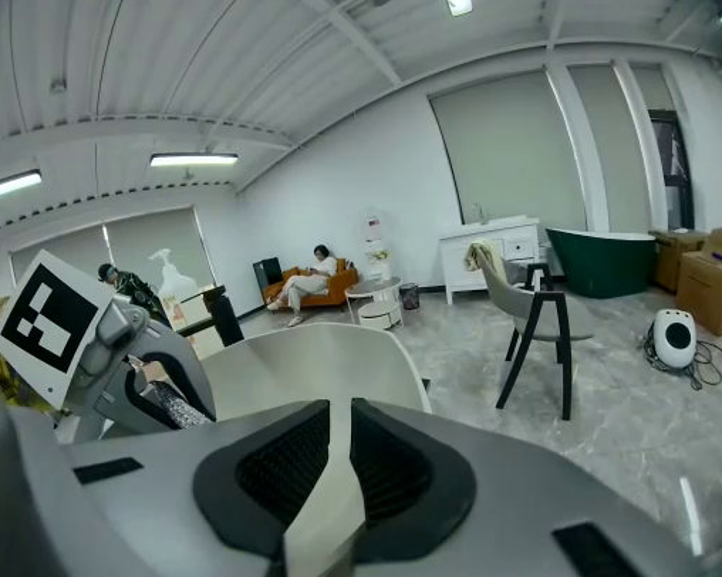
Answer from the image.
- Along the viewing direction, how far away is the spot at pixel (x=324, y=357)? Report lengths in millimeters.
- 277 millimeters
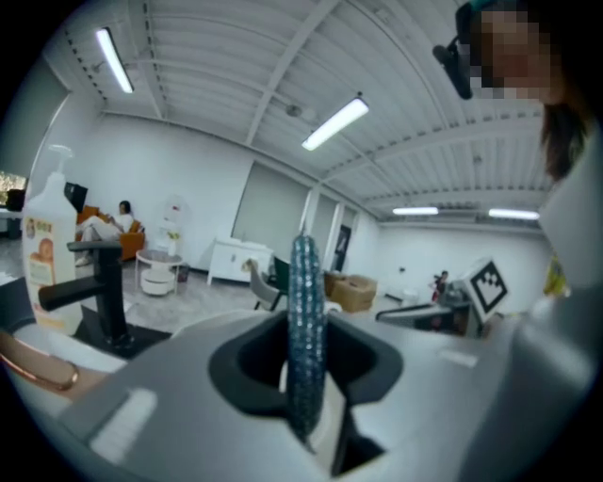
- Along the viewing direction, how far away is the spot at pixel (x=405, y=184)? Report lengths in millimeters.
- 2677 millimeters
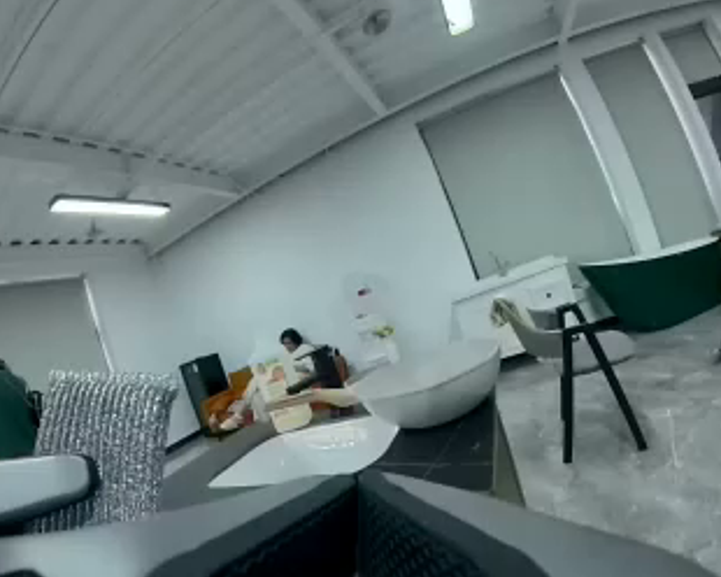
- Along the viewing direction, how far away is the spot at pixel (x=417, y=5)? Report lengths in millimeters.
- 2200 millimeters
